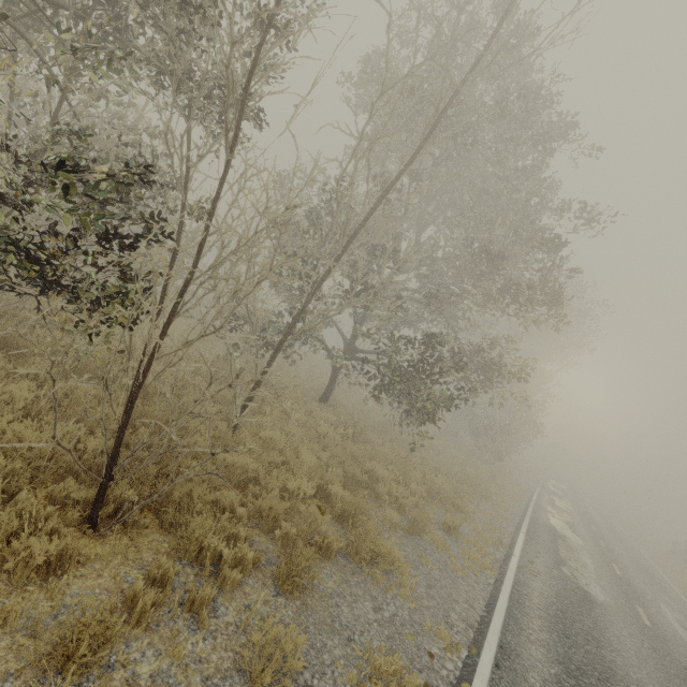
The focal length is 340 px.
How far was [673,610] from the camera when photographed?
43.8ft

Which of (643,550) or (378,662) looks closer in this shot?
(378,662)

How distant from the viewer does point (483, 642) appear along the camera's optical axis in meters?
5.57

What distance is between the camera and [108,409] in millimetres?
6418

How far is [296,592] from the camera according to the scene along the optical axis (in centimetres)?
460

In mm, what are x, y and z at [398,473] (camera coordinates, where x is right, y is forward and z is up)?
(1871, 11625, -4414)

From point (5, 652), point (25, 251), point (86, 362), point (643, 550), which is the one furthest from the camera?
point (643, 550)

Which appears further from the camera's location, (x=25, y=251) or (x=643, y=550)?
(x=643, y=550)

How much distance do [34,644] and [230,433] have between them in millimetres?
4751

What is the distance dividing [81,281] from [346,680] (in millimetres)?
5892

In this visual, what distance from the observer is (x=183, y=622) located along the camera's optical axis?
3561mm

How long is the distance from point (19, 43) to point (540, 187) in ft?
44.8

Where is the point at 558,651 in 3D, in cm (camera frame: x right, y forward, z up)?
(396, 632, -566)

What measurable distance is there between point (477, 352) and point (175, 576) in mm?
12537

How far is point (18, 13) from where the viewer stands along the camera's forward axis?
6176mm

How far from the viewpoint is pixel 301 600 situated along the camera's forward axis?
15.2 ft

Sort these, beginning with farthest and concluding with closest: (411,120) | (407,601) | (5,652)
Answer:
1. (411,120)
2. (407,601)
3. (5,652)

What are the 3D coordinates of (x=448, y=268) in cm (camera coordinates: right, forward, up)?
(497, 1630, 354)

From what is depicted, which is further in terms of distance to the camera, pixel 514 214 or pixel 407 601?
pixel 514 214

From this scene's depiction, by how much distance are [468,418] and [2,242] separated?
29.4 m

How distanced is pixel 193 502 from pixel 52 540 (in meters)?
1.60

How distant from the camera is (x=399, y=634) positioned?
4.97 meters

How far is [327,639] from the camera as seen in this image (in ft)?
14.0
